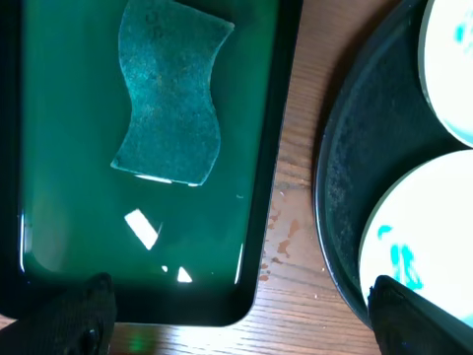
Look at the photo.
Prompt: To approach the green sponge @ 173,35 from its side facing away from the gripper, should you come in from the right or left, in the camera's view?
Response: Left

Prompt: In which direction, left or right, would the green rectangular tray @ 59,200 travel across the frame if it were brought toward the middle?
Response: Right

